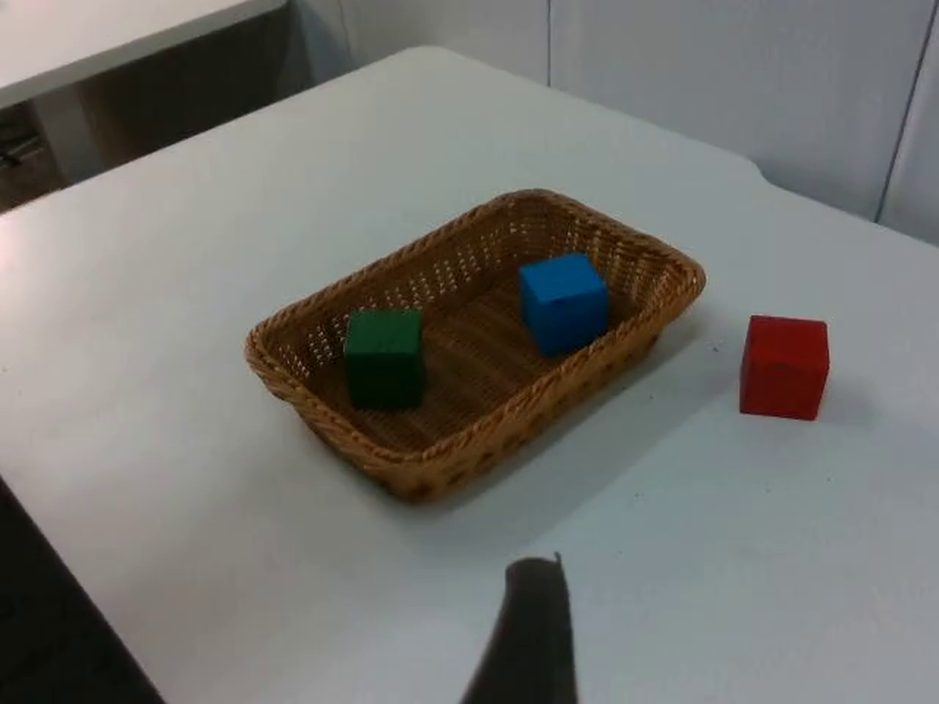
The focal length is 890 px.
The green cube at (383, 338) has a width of 5.1 centimeters.
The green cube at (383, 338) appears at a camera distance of 59.9 centimeters.
